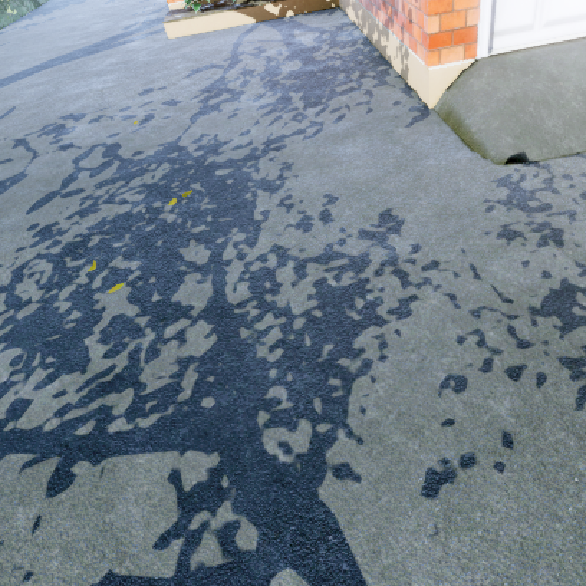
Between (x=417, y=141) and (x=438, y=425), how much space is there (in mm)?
2637

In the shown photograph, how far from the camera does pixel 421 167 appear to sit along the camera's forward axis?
3354 millimetres

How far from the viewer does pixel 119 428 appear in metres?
2.12

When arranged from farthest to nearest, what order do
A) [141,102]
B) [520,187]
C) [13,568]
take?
[141,102] → [520,187] → [13,568]

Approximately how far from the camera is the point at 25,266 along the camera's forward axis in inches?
133

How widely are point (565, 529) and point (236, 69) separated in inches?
243

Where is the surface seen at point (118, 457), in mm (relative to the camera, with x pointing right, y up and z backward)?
(-719, -696, -2003)

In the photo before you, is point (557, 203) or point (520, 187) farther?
point (520, 187)

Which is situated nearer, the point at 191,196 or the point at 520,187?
the point at 520,187

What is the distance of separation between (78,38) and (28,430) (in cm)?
959

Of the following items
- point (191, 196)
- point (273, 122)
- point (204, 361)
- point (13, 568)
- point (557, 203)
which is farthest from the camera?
point (273, 122)

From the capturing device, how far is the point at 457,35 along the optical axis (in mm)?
3755

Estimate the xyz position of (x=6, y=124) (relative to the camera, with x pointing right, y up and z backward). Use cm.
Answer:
(-334, 198, -601)

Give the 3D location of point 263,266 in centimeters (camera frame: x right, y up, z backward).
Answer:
(-16, 15, -282)

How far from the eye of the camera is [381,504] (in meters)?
1.58

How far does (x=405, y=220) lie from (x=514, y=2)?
2.39m

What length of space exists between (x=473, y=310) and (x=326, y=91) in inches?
141

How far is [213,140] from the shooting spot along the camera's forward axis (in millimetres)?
4481

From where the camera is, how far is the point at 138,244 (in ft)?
10.8

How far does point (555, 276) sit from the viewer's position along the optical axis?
7.33 feet

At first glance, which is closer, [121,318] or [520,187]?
[121,318]

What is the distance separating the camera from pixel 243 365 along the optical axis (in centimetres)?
224

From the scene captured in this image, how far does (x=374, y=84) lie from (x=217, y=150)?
6.12 ft
